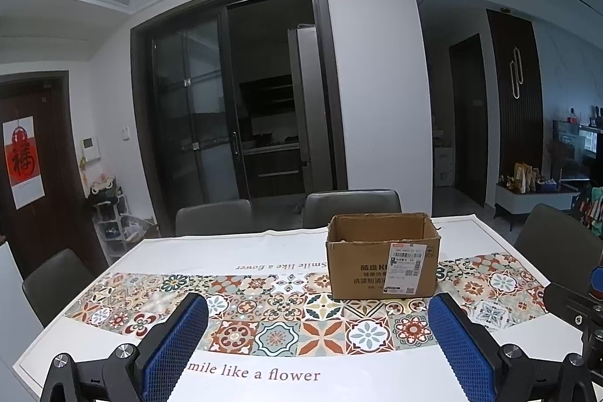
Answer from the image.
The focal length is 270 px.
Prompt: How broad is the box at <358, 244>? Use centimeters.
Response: About 22.6 centimeters

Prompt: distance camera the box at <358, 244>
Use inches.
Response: About 20.2 inches

